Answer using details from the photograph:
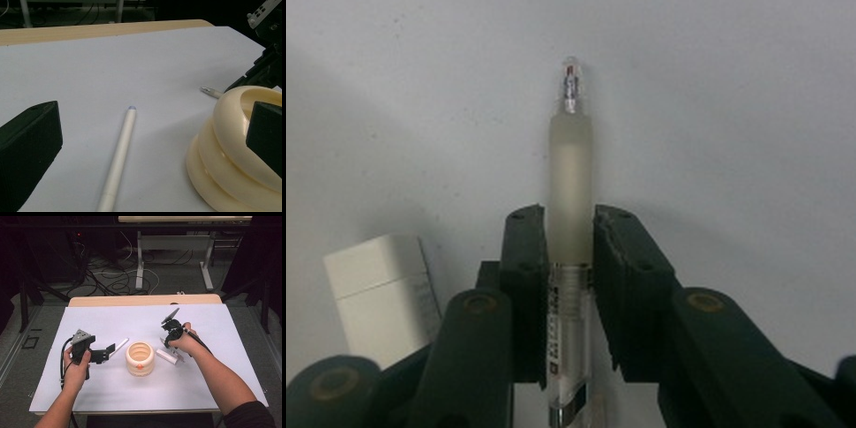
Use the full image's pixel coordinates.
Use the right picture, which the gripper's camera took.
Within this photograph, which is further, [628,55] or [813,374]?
[628,55]

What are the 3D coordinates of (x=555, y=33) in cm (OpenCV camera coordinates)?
(-0.5, -4.9, 11.0)

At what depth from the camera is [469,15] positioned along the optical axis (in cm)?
11.0

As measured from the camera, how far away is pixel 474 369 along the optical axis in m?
0.05

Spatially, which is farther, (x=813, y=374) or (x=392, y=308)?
(x=392, y=308)

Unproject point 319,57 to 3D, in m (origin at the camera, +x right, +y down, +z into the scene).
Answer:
(-0.073, -0.045, 0.111)

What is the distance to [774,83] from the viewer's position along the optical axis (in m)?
0.11

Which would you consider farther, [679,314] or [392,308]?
[392,308]

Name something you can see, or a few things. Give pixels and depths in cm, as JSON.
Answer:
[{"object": "white cap", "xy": [385, 301], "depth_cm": 9.4}]

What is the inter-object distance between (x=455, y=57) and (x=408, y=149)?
2.9 cm

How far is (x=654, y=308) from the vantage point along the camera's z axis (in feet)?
0.24

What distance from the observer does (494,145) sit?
111 millimetres

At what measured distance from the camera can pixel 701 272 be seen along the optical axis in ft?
0.37

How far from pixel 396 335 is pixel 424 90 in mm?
66

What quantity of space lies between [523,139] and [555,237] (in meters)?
0.04

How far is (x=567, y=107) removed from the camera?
10.6 cm

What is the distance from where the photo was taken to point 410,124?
0.11 meters

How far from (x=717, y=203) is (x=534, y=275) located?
2.41 inches
